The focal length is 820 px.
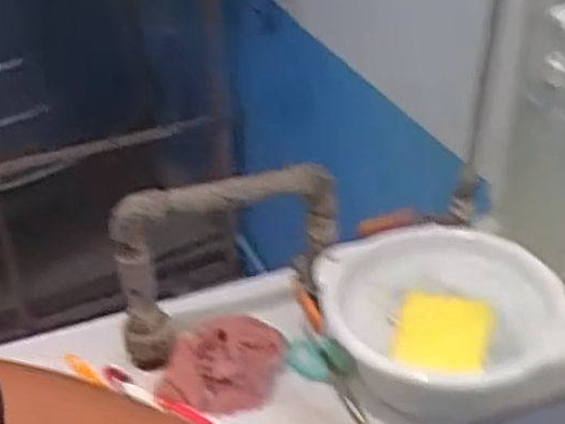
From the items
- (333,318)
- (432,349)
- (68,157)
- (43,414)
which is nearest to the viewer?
(43,414)

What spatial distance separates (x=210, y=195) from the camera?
0.687m

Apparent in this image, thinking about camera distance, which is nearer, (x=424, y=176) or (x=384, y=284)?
(x=384, y=284)

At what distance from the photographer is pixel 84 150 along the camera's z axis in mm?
1825

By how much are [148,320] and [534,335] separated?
12.78 inches

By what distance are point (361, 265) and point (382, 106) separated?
67.7 centimetres

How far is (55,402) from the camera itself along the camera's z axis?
0.331 metres

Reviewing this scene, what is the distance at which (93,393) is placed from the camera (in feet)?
1.126

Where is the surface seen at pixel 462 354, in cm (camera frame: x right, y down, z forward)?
(16.0, 12.7, 71.4)

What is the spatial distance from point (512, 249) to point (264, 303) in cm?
24.2

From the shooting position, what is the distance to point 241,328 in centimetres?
74.7

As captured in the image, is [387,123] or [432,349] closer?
[432,349]

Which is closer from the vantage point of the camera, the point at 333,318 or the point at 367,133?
the point at 333,318

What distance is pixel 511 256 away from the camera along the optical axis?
2.361 ft

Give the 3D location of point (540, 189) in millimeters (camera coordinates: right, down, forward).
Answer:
(267, -24, 828)

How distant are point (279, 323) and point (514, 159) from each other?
0.931 feet

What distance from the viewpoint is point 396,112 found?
4.461 ft

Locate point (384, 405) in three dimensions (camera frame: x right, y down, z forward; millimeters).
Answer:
(86, 164, 683)

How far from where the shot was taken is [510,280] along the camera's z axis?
716 mm

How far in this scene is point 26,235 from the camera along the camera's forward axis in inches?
77.75

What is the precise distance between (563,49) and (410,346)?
0.291 metres

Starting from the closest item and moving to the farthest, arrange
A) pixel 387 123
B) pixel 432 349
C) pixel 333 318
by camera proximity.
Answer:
pixel 333 318, pixel 432 349, pixel 387 123

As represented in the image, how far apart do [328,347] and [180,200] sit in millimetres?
199
